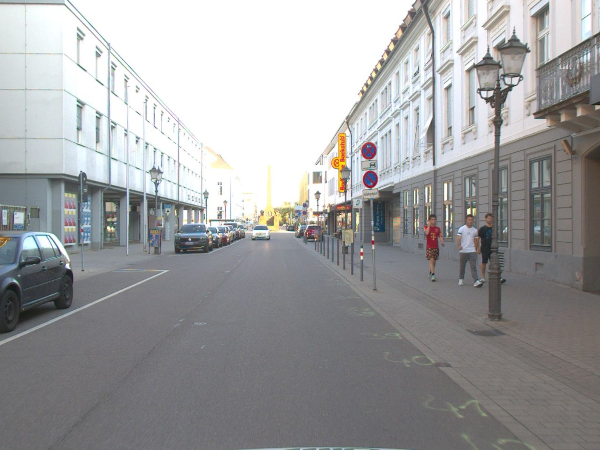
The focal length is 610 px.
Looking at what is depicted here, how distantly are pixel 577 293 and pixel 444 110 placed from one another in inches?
561

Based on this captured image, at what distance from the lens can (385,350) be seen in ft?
25.0

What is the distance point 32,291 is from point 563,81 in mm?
11629

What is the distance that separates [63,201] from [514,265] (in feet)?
69.3

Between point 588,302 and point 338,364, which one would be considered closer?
point 338,364

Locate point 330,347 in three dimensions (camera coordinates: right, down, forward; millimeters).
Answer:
(393, 1483, 7745)

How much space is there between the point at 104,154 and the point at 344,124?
102 ft

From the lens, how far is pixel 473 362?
23.0 feet

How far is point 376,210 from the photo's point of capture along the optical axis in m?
51.2

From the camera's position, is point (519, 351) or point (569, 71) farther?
point (569, 71)

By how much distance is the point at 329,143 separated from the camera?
7630 cm

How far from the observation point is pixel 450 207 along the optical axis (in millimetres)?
25770

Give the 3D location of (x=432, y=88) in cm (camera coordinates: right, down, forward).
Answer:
(618, -606, 2847)

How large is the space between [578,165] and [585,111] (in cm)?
208

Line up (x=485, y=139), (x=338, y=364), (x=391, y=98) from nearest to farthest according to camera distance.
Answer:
(x=338, y=364)
(x=485, y=139)
(x=391, y=98)

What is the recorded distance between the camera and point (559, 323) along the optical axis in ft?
31.7

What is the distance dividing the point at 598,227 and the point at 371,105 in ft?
110

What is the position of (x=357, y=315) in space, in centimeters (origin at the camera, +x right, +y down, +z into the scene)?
(100, 149, 1053)

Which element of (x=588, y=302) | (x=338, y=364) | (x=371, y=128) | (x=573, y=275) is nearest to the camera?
(x=338, y=364)

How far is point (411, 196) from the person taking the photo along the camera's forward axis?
3275cm

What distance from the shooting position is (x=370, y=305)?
39.1ft

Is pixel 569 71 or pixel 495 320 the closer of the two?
pixel 495 320

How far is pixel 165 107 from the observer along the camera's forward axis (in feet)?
178
